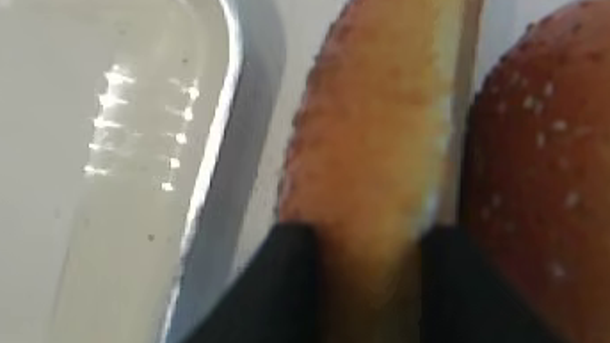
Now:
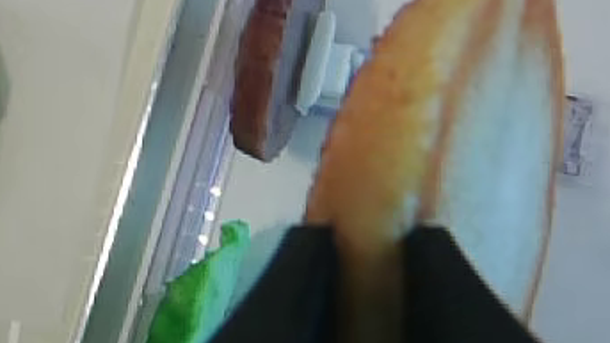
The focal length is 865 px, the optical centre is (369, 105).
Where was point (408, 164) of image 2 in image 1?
moved
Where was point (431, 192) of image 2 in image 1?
moved
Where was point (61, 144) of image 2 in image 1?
out of view
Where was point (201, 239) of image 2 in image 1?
out of view
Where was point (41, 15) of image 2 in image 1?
out of view
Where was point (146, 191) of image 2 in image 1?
out of view
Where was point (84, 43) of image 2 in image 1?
out of view
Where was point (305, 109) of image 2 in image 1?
out of view
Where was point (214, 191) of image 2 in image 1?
out of view
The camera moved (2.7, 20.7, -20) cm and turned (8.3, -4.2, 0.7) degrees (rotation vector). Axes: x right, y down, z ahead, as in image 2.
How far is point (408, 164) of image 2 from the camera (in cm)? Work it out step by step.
Same point in image 1: it moved, so can't triangulate
Depth by eye ≈ 11.6 cm
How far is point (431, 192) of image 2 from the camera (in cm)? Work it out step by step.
Same point in image 1: it moved, so can't triangulate
Depth by eye ≈ 11.9 cm
